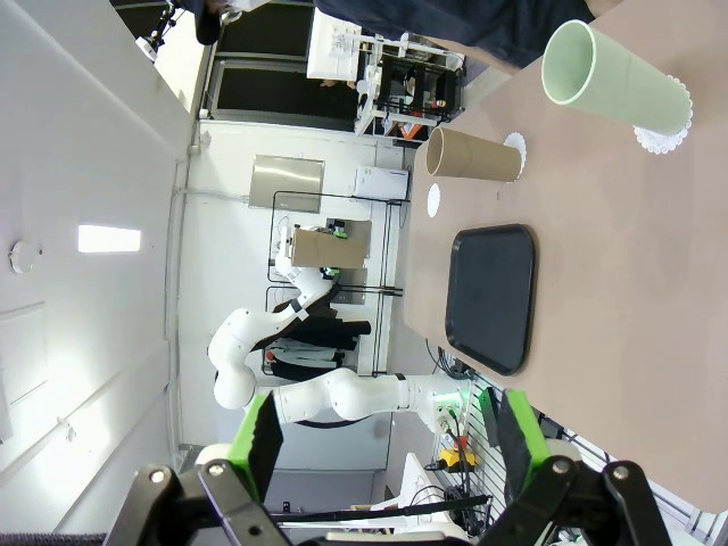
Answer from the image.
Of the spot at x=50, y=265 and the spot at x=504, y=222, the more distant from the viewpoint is the spot at x=50, y=265.
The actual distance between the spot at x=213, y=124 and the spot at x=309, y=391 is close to 4.35 meters.
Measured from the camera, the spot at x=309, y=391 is 1.09 meters away.
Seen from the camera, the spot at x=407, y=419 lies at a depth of 4.04 meters.
